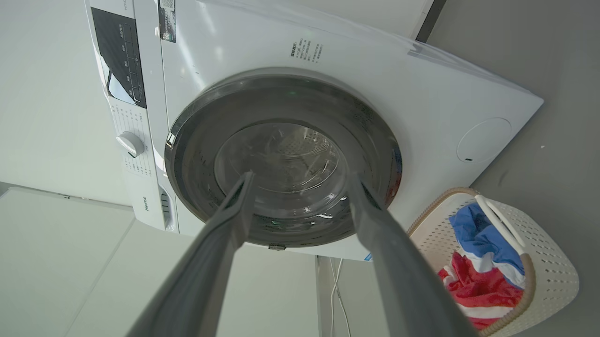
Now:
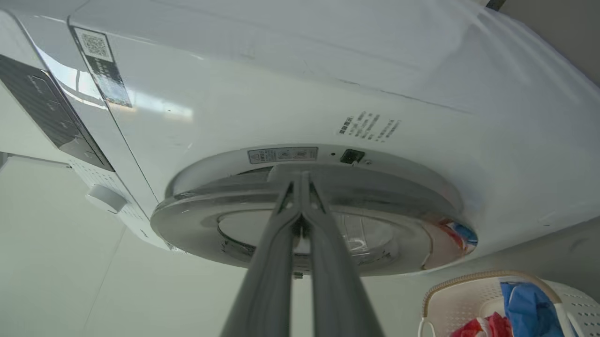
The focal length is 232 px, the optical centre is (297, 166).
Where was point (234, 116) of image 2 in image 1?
[229, 46]
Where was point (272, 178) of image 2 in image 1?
[251, 84]
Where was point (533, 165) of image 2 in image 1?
[421, 83]
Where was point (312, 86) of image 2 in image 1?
[270, 23]
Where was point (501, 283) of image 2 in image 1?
[453, 216]
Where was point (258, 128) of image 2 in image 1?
[243, 55]
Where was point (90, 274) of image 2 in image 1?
[80, 292]
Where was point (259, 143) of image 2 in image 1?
[244, 68]
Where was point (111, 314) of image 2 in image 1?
[97, 332]
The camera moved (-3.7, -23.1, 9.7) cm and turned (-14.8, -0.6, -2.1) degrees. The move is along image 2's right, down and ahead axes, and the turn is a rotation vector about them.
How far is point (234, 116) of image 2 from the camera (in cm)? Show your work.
Match in image 1: (229, 46)
Lens distortion: small
Corrected for the turn = (229, 46) rotated by (14.8, 0.6, 2.1) degrees = (225, -46)
Shift in y = -46 - 116 = -162 px
Pixels from centre = -46 - 166 = -212 px
Depth = (focal length * move down - pixels from centre * move ahead) / shift = (232 * (-23.1) - (-212) * 9.7) / (-162) = (-5359.2 - (-2056.4)) / (-162) = -3302.8 / (-162) = 20.4 cm
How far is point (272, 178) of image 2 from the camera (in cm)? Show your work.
Match in image 1: (251, 84)
Lens distortion: small
Corrected for the turn = (251, 84) rotated by (14.8, 0.6, 2.1) degrees = (252, 6)
Shift in y = 6 - 178 = -172 px
Pixels from centre = 6 - 166 = -160 px
Depth = (focal length * move down - pixels from centre * move ahead) / shift = (232 * (-23.1) - (-160) * 9.7) / (-172) = (-5359.2 - (-1552)) / (-172) = -3807.2 / (-172) = 22.1 cm
